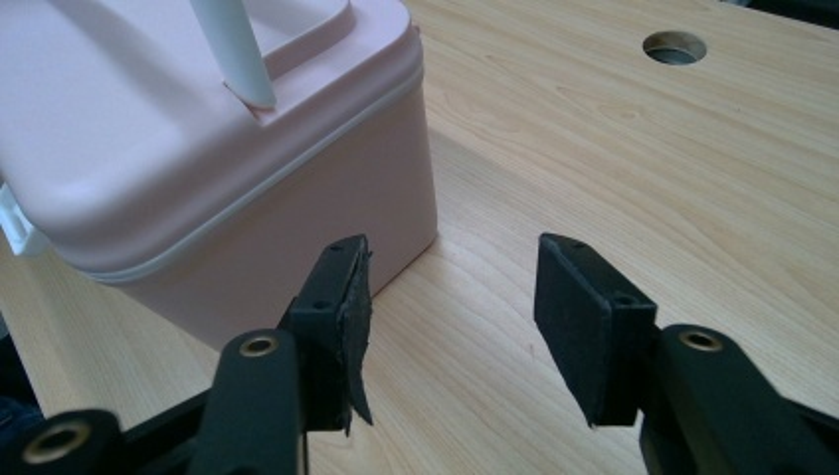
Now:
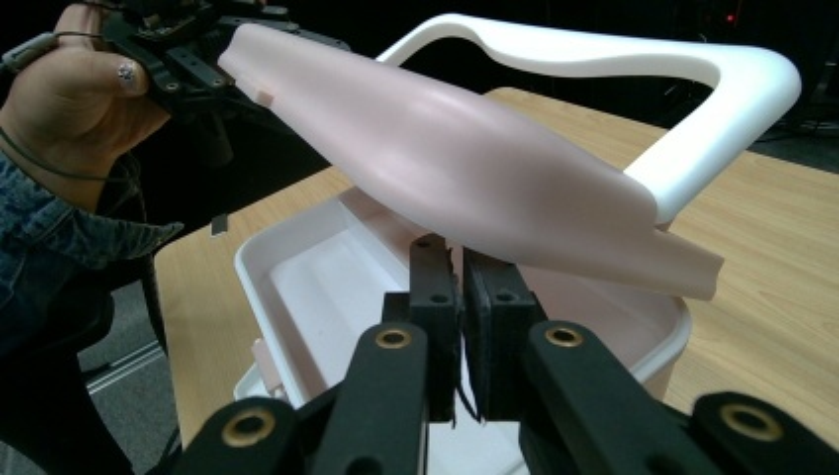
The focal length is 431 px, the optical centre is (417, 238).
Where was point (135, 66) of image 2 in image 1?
out of view
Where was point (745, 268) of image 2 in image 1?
[549, 68]
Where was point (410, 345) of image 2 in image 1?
on the gripper
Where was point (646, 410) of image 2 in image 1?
on the gripper
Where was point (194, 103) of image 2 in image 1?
moved
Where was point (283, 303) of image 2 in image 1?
hidden
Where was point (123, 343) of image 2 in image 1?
out of view
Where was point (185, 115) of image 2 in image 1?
moved
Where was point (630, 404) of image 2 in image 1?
on the gripper
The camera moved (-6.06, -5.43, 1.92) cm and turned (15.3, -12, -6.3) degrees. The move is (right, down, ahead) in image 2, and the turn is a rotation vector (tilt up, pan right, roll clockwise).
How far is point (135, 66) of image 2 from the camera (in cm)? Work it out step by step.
Match in image 1: out of view, so can't triangulate
Estimated depth ≈ 22.8 cm
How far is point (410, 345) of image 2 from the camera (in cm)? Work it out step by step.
Match in image 1: it moves with the camera, so can't triangulate
Estimated depth ≈ 6.8 cm
